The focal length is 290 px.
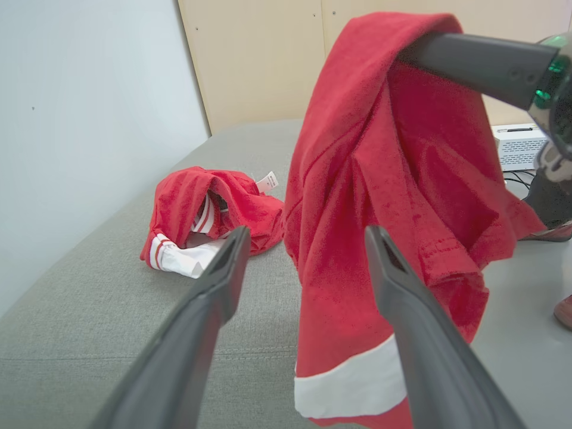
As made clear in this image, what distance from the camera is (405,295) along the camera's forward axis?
0.259 ft

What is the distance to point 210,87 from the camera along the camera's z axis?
1082mm

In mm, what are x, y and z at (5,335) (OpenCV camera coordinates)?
(-334, 143, 340)

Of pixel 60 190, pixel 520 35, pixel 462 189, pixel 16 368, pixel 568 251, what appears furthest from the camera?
pixel 520 35

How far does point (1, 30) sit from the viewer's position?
0.50 m

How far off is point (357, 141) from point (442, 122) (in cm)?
5.5

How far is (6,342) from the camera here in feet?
1.08

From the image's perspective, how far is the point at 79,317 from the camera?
1.113ft

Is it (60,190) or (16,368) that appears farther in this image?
(60,190)

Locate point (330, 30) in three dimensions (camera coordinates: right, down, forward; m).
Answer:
(0.155, -0.632, 1.007)

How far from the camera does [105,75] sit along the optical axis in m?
0.73

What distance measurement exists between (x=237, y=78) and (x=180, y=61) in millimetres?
208

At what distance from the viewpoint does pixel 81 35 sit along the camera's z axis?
2.201 feet

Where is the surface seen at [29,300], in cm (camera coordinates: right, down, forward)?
(-33.6, 11.2, 38.1)

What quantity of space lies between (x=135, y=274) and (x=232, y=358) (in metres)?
0.18

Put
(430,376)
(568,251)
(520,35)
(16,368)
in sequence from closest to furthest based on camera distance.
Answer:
1. (430,376)
2. (16,368)
3. (568,251)
4. (520,35)

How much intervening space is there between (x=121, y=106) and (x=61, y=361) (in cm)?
66.6

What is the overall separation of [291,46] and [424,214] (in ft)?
3.46

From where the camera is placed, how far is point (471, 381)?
2.15 inches

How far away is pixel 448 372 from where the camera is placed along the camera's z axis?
0.06 meters

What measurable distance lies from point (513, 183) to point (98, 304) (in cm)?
140.8

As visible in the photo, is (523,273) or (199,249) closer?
(199,249)

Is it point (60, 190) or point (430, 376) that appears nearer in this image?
point (430, 376)
